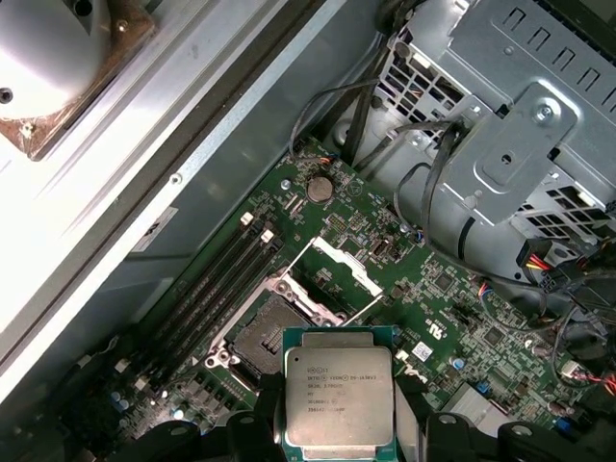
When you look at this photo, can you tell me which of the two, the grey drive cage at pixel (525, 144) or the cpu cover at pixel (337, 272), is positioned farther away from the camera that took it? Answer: The cpu cover.
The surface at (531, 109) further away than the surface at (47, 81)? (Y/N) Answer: N.
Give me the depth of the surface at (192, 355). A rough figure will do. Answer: Roughly 301mm.
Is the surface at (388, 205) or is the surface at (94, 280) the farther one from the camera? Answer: The surface at (388, 205).
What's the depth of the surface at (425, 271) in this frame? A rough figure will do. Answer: Roughly 303mm.
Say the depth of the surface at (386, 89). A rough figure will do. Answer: Roughly 296mm.
